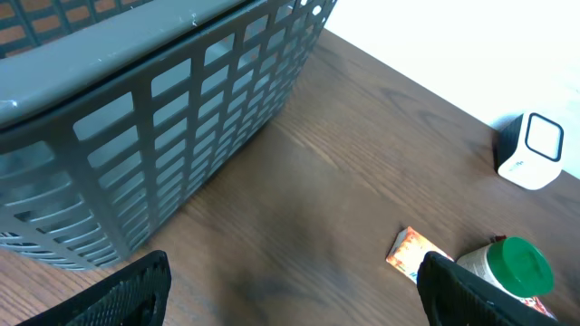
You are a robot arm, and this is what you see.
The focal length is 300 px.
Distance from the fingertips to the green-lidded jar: 347 mm.
